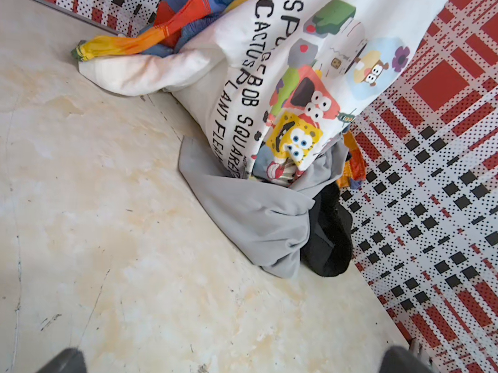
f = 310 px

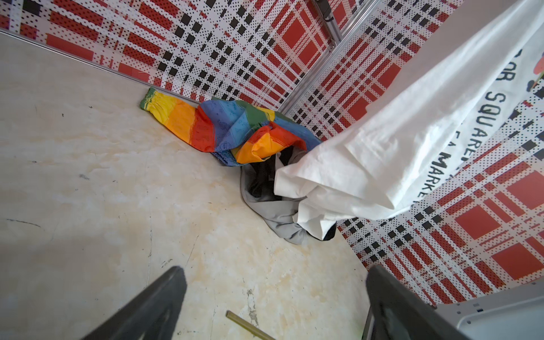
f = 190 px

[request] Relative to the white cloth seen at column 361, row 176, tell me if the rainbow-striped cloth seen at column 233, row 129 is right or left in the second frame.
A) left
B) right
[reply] A)
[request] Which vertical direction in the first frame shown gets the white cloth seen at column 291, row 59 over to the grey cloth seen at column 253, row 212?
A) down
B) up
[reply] A)
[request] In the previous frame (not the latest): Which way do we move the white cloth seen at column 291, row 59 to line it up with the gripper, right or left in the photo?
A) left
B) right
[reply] A)
